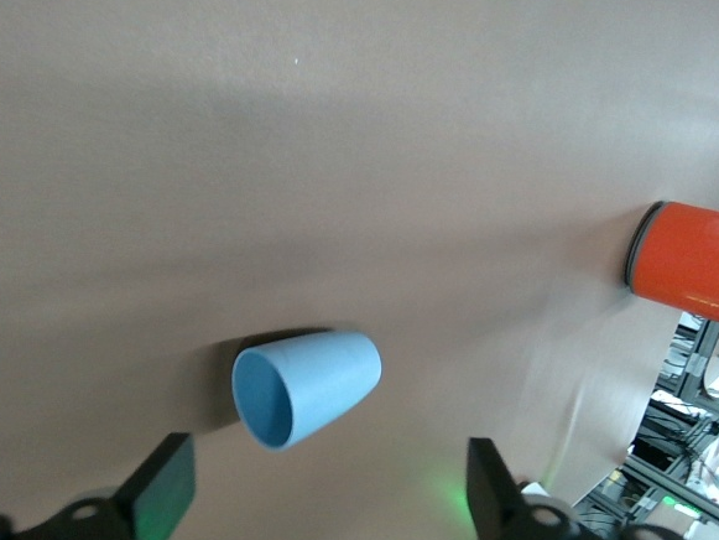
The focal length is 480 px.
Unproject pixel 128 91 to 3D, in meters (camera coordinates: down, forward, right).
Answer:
(-0.095, 0.256, -0.123)

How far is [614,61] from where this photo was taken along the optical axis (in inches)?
23.70

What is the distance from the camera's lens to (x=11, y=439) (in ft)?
0.891

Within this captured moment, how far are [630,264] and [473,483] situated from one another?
83.8 cm

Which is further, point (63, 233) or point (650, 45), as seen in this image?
point (650, 45)

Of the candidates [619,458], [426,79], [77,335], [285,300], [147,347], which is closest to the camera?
[77,335]

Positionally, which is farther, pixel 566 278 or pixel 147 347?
pixel 566 278

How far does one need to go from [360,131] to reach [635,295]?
80.8cm

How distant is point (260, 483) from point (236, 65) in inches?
13.24

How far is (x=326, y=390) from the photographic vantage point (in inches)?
13.62

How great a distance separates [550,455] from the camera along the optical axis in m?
0.917

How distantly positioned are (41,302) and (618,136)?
70.8 cm

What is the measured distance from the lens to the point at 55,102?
237mm

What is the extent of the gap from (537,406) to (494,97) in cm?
54.1

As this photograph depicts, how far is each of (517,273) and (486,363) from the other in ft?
0.416

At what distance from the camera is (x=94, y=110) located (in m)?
0.249

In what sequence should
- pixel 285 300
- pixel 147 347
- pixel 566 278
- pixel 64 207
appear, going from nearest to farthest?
pixel 64 207, pixel 147 347, pixel 285 300, pixel 566 278

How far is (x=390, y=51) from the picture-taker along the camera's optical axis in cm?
36.6

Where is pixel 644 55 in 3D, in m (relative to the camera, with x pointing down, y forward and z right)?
(-0.290, 0.649, 0.385)

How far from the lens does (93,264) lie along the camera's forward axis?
0.272 m

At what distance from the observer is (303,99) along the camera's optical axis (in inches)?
12.83

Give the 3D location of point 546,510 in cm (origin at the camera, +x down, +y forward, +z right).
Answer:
(5.5, 10.8, 4.3)
